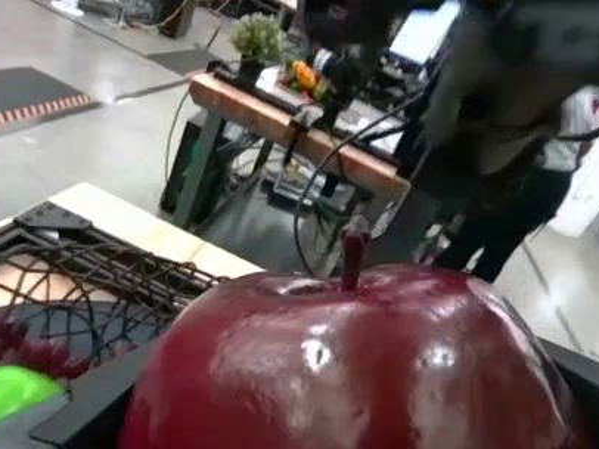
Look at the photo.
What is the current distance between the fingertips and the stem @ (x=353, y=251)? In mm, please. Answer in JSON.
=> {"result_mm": 35}
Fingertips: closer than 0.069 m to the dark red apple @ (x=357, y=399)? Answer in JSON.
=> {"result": true}
